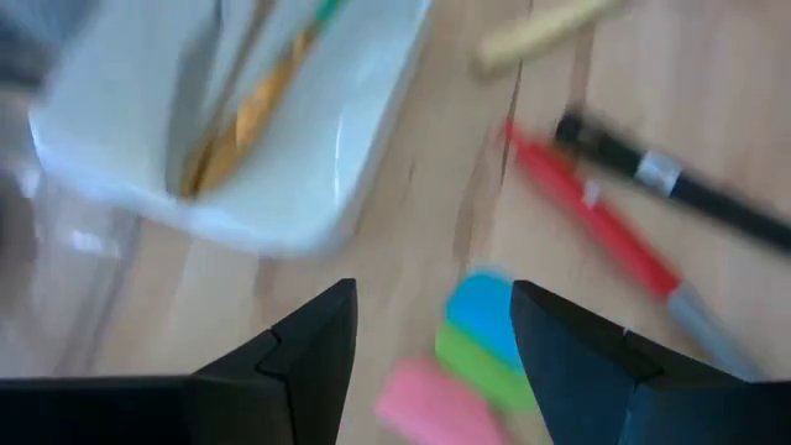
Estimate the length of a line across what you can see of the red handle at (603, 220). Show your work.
Physical span: about 13.2 cm
Edges: (506, 126), (675, 290)
Span in the image = sqrt((675 - 506)^2 + (290 - 126)^2) = 235 px
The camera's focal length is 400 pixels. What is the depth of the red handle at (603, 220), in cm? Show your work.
Distance = focal length * physical span / span in the image = 400 * 13.2 / 235 = 22.5 cm
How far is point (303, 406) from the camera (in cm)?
6.6
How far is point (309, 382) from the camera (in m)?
0.07
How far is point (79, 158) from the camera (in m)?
0.18
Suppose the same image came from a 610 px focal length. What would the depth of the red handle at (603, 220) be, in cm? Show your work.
Distance = focal length * physical span / span in the image = 610 * 13.2 / 235 = 34.3 cm
